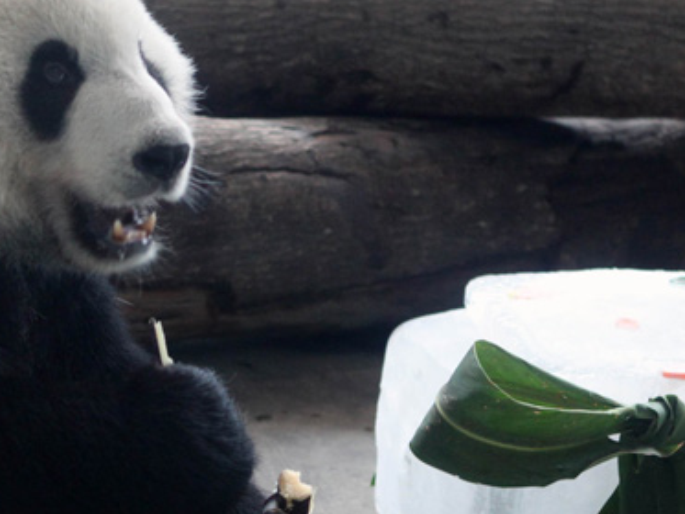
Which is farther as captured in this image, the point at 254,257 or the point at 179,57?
the point at 254,257

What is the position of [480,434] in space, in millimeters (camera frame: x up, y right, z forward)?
(-319, 248, 2683)

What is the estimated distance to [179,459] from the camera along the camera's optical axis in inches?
87.0

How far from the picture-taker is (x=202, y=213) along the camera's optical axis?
423 cm

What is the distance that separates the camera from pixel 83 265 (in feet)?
7.60

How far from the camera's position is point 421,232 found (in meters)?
4.62

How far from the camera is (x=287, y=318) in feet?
14.8

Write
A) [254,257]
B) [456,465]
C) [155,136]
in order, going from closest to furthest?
1. [155,136]
2. [456,465]
3. [254,257]

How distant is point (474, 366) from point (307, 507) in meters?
0.50

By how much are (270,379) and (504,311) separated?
4.99 feet

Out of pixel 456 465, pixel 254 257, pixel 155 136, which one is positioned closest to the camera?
pixel 155 136

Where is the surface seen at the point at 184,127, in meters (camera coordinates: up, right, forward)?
(0.19, -0.23, 2.21)

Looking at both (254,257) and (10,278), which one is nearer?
(10,278)

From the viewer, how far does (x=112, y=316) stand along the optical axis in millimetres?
2502

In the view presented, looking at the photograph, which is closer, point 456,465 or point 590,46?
point 456,465

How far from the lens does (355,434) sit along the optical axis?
4.08 metres

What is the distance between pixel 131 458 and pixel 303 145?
2397 mm

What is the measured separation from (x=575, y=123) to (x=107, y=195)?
307 cm

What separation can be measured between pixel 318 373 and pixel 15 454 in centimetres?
256

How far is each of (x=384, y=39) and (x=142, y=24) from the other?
2.32 metres

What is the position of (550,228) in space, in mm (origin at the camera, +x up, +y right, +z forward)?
(88, 660, 4815)

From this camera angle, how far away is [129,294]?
417 cm

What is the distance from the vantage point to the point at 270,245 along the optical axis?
435 centimetres
